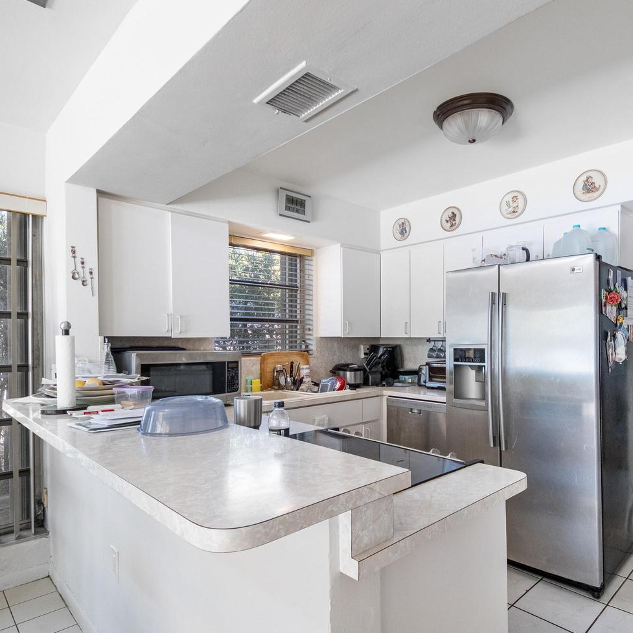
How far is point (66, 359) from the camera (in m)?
1.656
